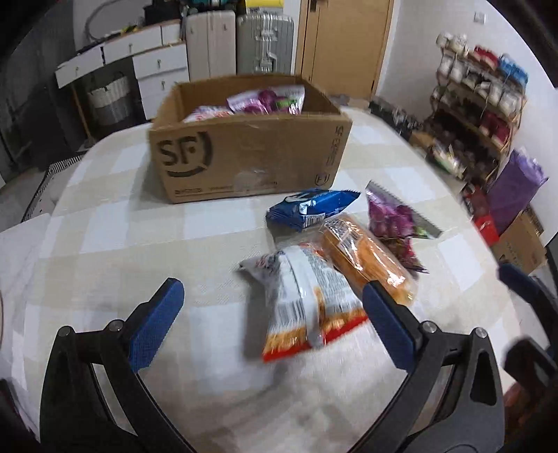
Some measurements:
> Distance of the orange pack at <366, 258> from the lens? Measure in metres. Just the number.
0.183
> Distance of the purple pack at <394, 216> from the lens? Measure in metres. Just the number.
0.202
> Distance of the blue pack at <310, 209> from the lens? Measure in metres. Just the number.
0.220
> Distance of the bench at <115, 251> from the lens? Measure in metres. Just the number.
0.210
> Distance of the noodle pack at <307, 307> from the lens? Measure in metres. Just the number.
0.143
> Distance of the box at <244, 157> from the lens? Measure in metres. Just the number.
0.232
